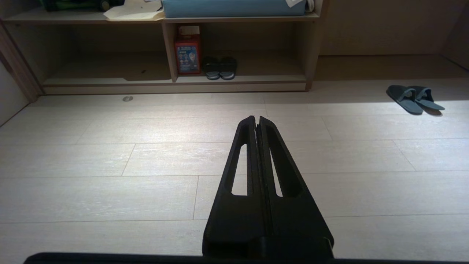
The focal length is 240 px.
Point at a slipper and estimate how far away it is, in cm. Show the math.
Location: (403, 94)
Endpoints: (393, 85), (423, 110)
Span in the image = sqrt((423 - 393)^2 + (110 - 85)^2) = 39 px
Actual span ≈ 22.8 cm
Distance from the camera = focal length * actual span / span in the image = 240 * 22.8 / 39 = 140.3 cm
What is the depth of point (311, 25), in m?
1.306
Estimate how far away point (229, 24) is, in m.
1.621
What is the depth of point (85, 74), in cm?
149.7
